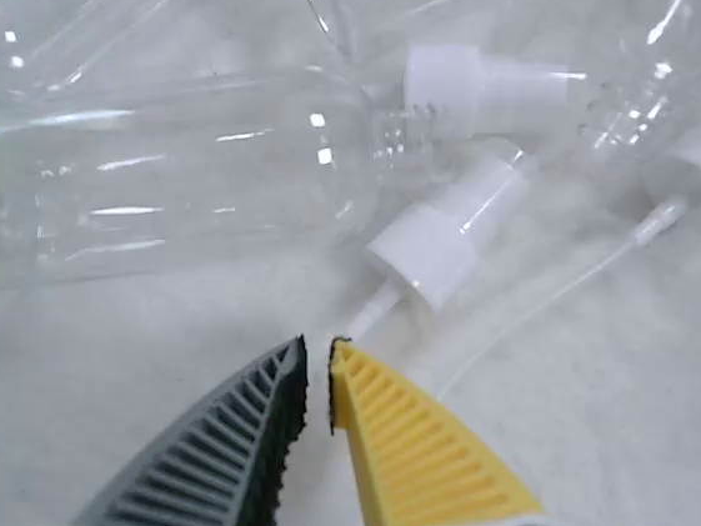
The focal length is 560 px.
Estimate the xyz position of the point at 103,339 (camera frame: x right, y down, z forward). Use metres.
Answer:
(-0.075, 0.023, 0.171)

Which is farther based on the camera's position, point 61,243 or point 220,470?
point 61,243

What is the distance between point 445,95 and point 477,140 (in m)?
0.02

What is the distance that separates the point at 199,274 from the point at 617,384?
127 millimetres

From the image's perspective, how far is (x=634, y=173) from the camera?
0.576 feet

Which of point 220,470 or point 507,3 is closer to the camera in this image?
point 220,470

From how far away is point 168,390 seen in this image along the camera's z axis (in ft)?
0.55

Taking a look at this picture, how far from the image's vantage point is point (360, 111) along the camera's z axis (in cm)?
17.6

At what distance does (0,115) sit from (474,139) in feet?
0.49

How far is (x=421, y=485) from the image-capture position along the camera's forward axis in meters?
0.09

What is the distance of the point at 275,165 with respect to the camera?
0.17 m

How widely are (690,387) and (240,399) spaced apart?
0.424ft

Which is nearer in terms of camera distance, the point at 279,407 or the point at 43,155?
the point at 279,407

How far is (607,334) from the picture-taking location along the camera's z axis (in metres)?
0.17

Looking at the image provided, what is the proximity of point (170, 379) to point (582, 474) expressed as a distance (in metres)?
0.12

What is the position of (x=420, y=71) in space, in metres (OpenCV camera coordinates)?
(0.021, -0.058, 0.172)

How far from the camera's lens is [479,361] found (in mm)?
165

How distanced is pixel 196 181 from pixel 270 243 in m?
0.03

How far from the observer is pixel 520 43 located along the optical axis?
0.19 metres

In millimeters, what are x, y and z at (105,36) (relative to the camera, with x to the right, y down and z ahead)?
(-81, -75, 187)

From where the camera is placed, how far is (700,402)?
0.523 feet
